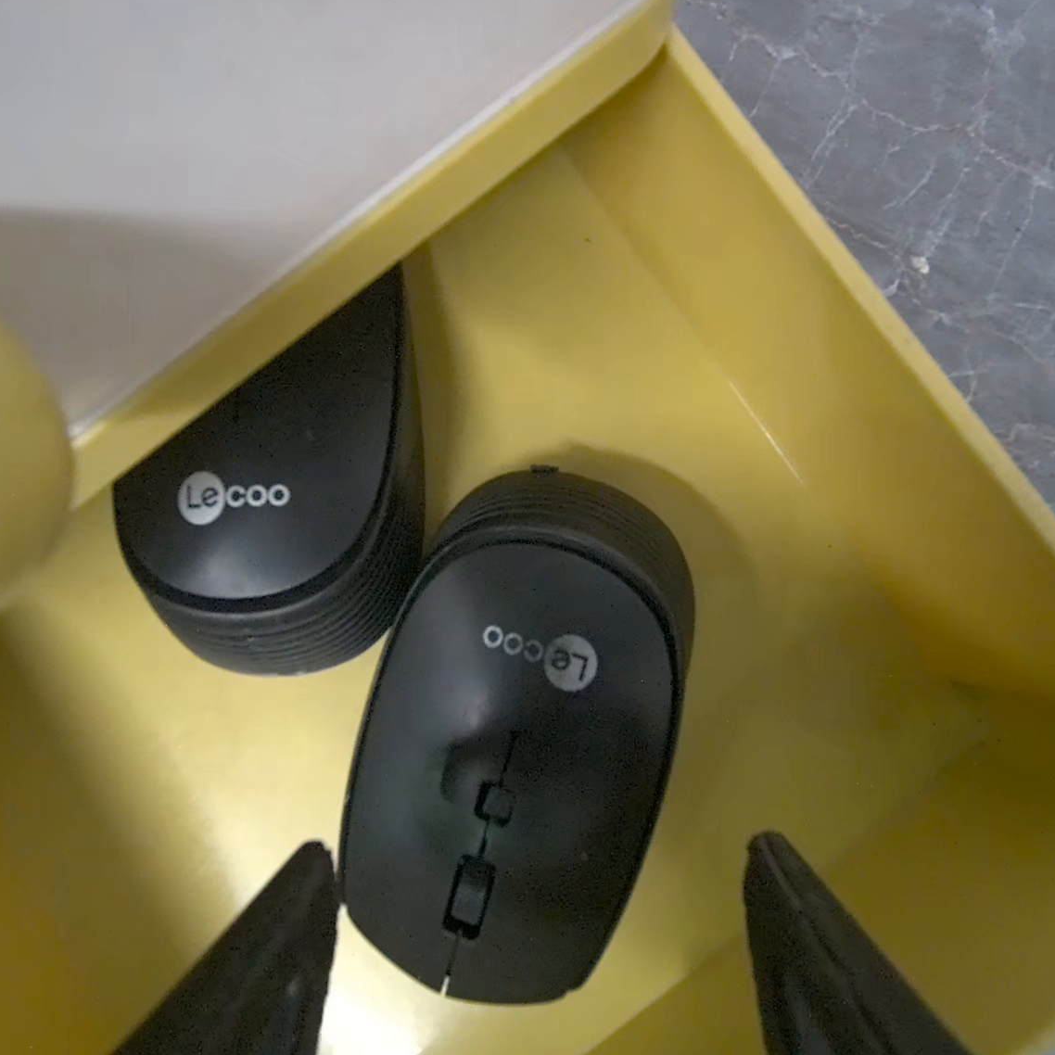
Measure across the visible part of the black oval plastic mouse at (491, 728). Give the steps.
Physical span ≈ 5.0 cm
Endpoints: (371, 695), (666, 778)
Span in pixels = √((666 − 371)² + (778 − 695)²) = 306 px
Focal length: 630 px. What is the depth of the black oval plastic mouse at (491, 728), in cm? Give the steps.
Depth = focal length × physical span / span in pixels = 630 × 5.0 / 306 = 10.3 cm
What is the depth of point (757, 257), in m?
0.103
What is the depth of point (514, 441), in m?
0.147
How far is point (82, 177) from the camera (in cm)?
6.1
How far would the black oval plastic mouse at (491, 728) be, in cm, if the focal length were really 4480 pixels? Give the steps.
Depth = focal length × physical span / span in pixels = 4480 × 5.0 / 306 = 73.2 cm
